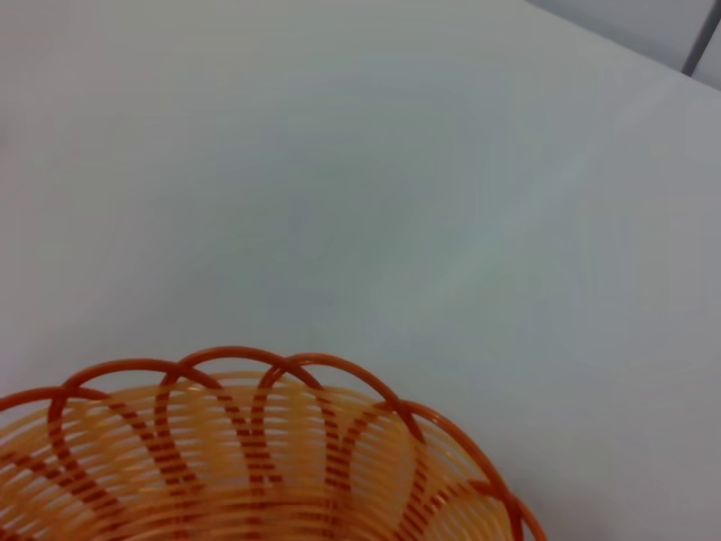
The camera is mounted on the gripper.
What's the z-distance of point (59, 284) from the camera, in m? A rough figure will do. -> 0.29 m
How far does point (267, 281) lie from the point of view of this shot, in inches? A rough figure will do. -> 11 in
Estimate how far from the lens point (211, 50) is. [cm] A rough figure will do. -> 38 cm
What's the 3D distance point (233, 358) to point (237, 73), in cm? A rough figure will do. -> 17 cm
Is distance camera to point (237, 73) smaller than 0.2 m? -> Nope
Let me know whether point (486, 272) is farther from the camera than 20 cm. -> Yep
